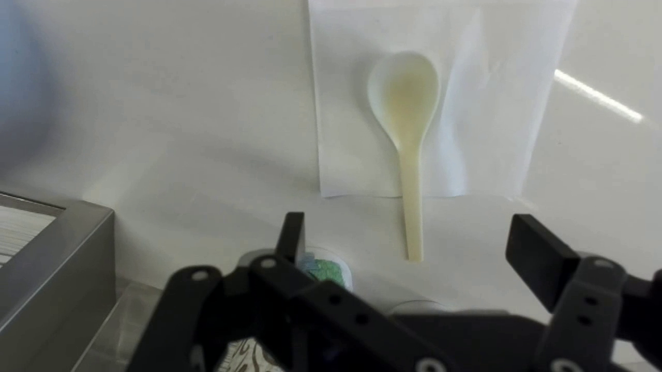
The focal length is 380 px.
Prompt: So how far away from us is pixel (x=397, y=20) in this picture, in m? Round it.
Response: ~0.18 meters

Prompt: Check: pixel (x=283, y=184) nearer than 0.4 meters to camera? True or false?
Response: true

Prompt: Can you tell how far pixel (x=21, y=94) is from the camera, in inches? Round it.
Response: ~8 inches

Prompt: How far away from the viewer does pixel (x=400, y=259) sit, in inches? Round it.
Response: ~10 inches

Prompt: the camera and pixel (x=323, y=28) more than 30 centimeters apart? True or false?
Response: false

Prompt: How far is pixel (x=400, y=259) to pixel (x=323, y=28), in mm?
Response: ~157 millimeters

